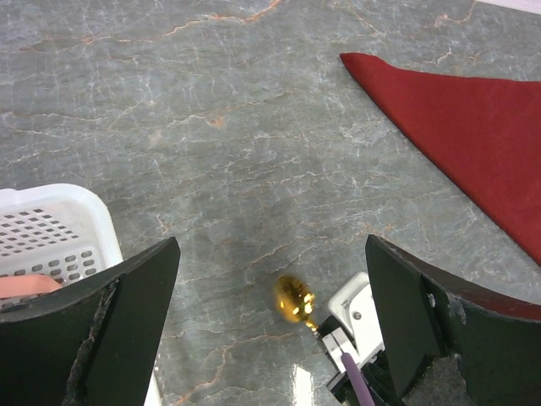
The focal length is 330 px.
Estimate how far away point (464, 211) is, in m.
0.472
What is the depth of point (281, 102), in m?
0.436
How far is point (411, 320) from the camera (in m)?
0.100
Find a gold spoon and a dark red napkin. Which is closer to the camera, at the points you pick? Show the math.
Gold spoon: at (296, 300), depth ~ 37.6 cm
Dark red napkin: at (476, 126), depth ~ 50.0 cm
Compare the depths: 37.6 < 50.0
Closer to the camera: gold spoon
